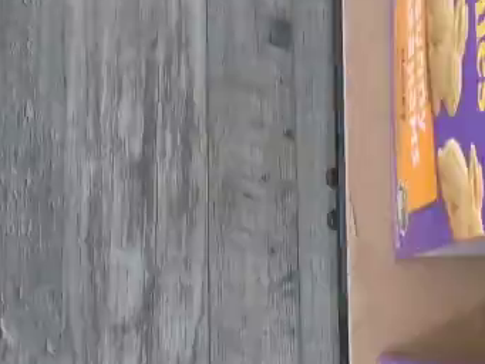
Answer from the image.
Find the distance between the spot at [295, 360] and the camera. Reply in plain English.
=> Around 43.8 cm.
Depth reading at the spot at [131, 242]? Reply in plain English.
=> Depth: 44.5 cm.
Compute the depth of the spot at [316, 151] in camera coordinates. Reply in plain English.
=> The spot at [316, 151] sits about 45.2 cm away.
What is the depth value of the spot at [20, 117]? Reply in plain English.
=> I'd say 45.3 cm.
